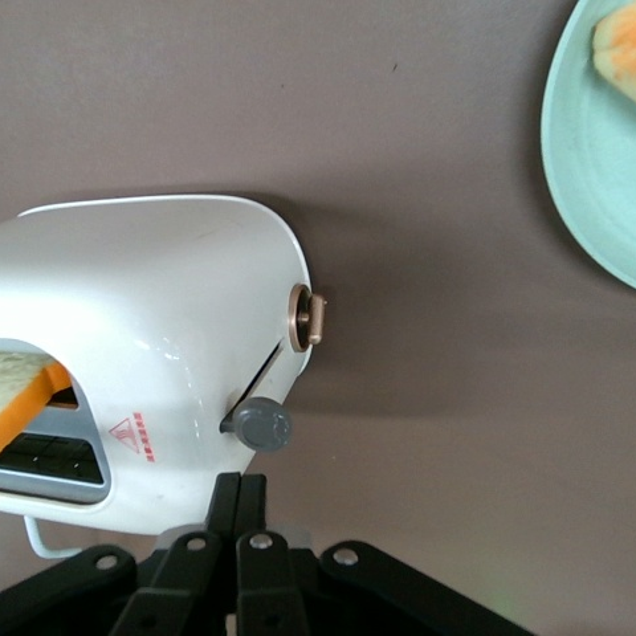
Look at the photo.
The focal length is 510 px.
Benchmarked against the toaster button near column 263, row 424, is the brass knob near column 310, row 318 farther or closer from the viewer's standpoint? Return JSON. Answer: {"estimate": "farther"}
Is the toaster button near column 263, row 424 too big across to fit between gripper fingers set to 0.01 meters? Return JSON. Answer: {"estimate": true}
Which vertical direction in the frame gets the brass knob near column 310, row 318 over to the toaster button near column 263, row 424? Return JSON. Answer: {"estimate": "down"}
